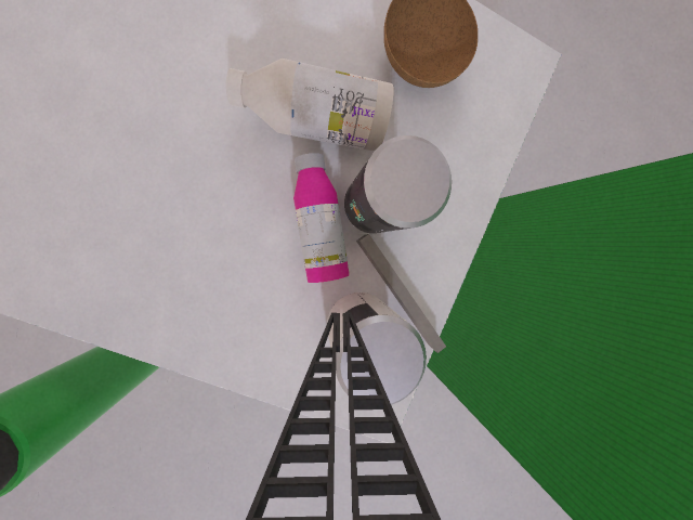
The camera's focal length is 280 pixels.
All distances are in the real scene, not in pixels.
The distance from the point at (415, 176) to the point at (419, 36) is 22.4 cm.
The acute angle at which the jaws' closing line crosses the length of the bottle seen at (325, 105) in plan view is 8°.
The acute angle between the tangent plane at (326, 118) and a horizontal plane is 42°.
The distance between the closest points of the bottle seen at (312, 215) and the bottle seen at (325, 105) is 1.4 cm.
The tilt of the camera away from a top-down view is 8°.
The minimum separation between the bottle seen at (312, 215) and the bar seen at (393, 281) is 1.6 cm.
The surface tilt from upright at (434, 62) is 88°.
